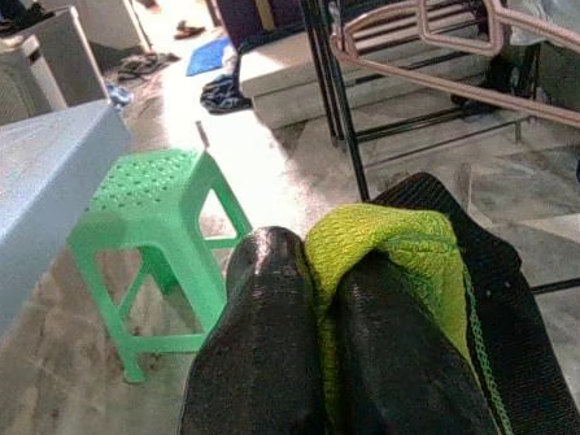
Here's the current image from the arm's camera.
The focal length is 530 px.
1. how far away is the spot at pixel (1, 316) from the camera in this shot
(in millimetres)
320mm.
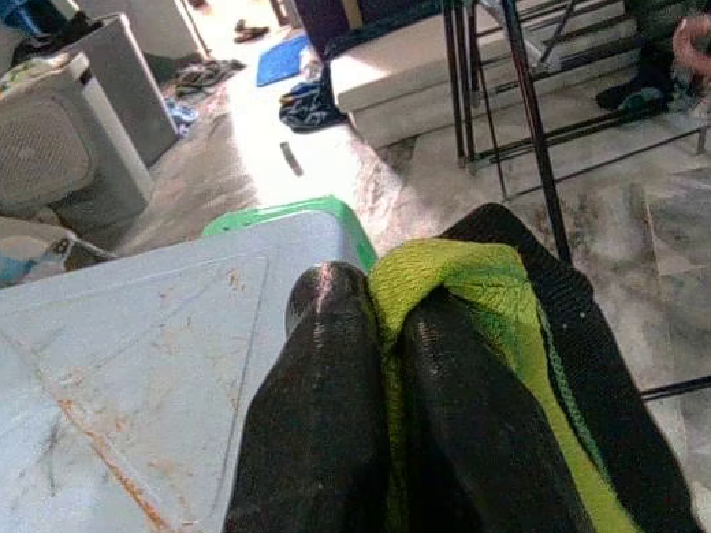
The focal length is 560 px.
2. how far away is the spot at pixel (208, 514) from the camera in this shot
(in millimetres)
174mm.
